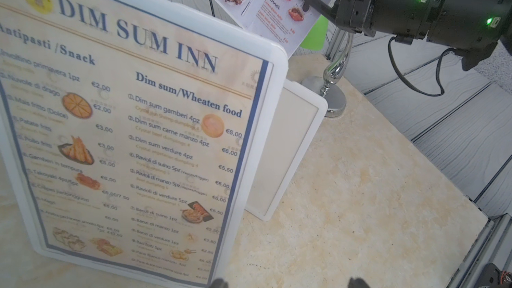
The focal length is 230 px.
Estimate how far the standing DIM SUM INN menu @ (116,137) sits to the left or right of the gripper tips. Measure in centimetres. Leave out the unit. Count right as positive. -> -14.0
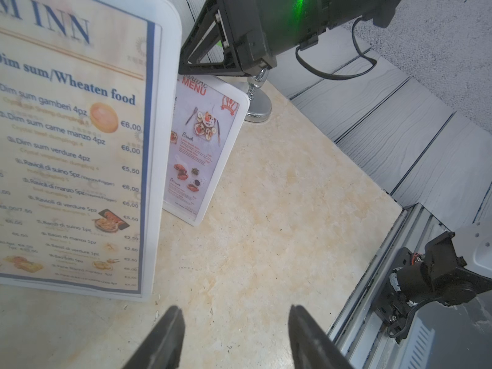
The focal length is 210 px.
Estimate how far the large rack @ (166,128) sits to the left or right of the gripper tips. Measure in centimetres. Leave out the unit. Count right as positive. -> -4.6
